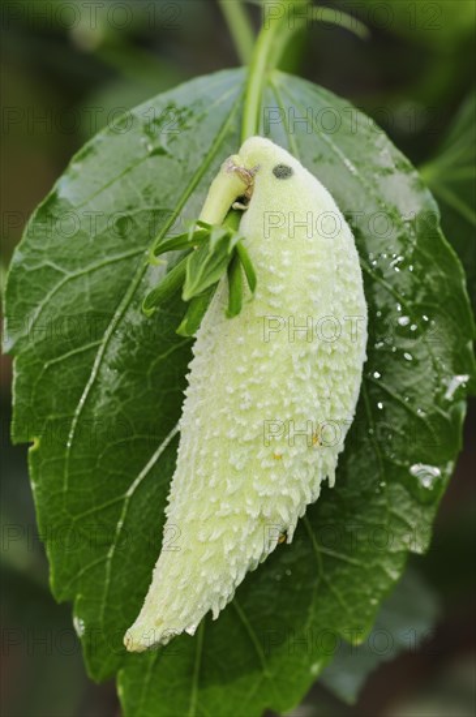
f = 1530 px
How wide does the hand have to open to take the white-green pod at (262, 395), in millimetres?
32
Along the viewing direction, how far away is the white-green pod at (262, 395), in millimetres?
292
